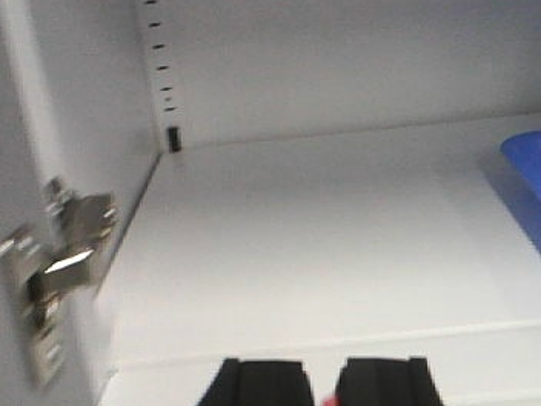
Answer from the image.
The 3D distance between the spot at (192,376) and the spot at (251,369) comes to 295 millimetres.
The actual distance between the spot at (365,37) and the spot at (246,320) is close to 358 millimetres.
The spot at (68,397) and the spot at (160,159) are 415 millimetres apart.
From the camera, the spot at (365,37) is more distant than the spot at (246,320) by 262 millimetres.
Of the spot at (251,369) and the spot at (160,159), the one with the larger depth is the spot at (160,159).
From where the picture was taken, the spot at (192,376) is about 397 millimetres away.
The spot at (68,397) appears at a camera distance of 323 millimetres.
